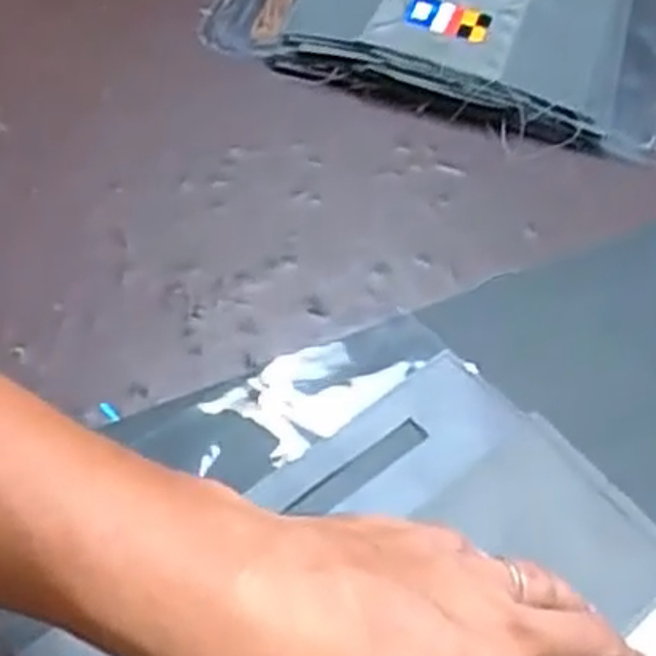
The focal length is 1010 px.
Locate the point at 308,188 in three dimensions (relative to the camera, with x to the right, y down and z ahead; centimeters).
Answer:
(-1.0, -7.2, 51.7)

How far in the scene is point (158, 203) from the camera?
19.38 inches

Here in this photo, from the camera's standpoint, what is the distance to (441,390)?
1.446 feet

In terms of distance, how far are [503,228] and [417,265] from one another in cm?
5.3

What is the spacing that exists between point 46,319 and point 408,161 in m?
0.208

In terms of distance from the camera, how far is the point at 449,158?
0.540m

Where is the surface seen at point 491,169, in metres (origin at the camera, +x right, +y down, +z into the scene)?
(0.086, -0.084, 0.539)

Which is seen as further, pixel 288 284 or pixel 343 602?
pixel 288 284

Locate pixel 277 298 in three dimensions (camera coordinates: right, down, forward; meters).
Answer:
(-0.023, -0.014, 0.467)

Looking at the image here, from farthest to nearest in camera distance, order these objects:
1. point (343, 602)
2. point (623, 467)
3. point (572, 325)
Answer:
point (572, 325), point (623, 467), point (343, 602)

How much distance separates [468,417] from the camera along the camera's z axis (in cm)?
43.3

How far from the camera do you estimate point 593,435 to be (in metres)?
0.444

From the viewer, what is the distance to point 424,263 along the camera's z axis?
0.491m

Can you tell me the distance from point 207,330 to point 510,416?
0.136 m

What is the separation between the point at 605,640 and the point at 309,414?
0.147m

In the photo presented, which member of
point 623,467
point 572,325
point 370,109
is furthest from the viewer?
point 370,109

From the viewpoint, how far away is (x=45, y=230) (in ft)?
1.573

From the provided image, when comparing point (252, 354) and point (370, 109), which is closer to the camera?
point (252, 354)

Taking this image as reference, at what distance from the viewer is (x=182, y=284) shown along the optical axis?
1.514 feet

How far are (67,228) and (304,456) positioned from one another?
0.553ft

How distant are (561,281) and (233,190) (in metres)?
0.167

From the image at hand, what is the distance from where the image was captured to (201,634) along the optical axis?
0.252m

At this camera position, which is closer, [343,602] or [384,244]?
[343,602]
